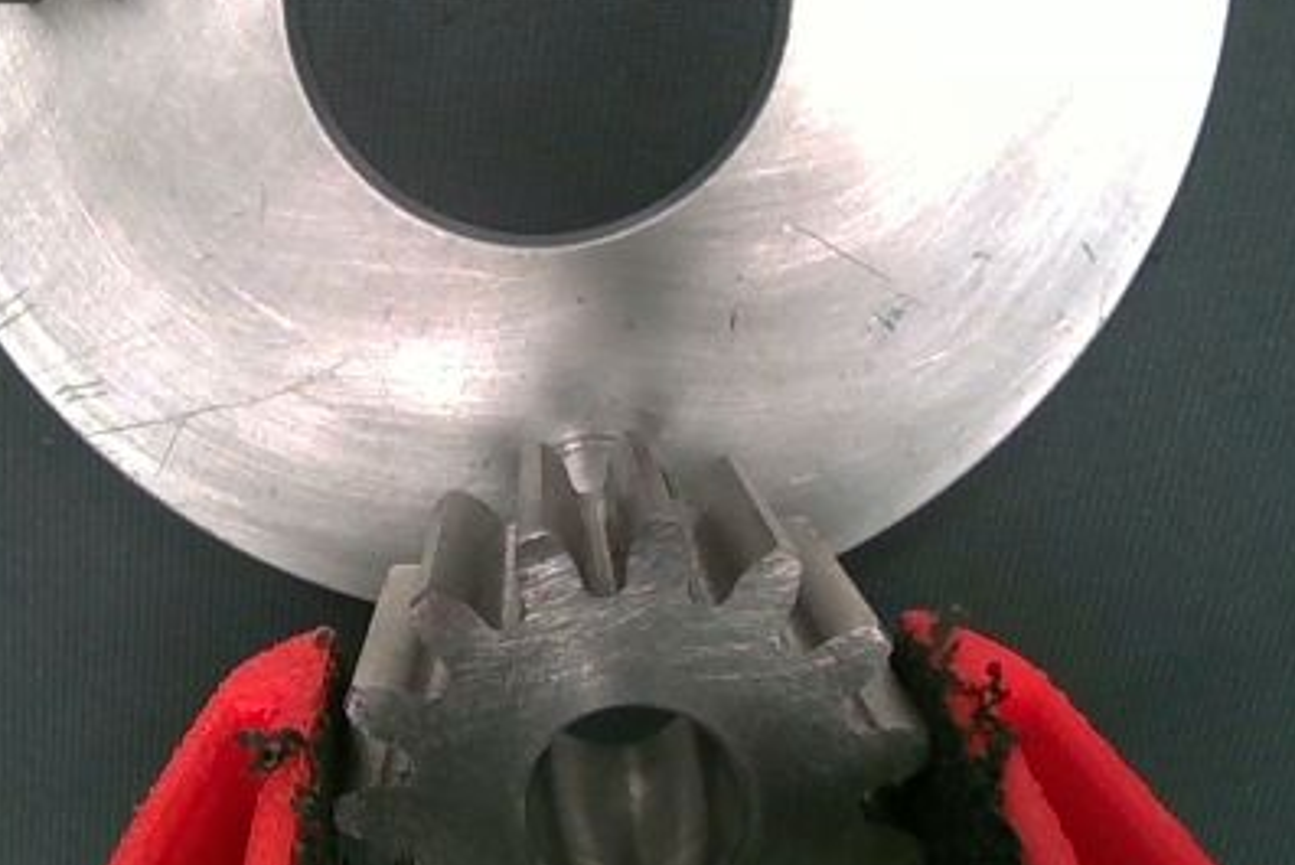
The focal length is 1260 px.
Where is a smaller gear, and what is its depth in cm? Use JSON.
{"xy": [670, 830], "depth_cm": 9.3}
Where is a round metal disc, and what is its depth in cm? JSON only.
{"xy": [291, 357], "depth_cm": 13.5}
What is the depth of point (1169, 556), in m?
0.145
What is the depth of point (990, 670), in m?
0.081
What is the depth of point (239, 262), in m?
0.133
